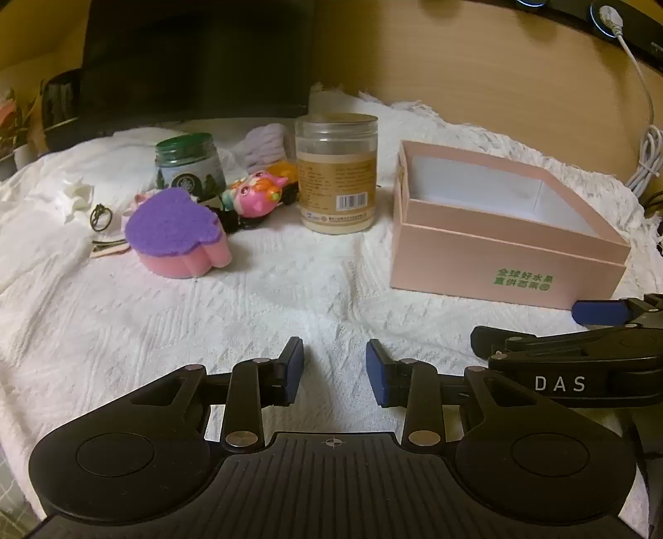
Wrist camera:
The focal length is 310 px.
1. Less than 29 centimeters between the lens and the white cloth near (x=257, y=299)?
yep
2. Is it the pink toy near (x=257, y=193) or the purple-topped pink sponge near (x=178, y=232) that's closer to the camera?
the purple-topped pink sponge
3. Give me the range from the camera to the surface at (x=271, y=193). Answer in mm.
260 millimeters
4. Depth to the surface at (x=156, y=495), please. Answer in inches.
1.5 inches
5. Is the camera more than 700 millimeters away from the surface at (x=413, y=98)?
nope
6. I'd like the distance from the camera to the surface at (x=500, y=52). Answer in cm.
30.9 centimeters
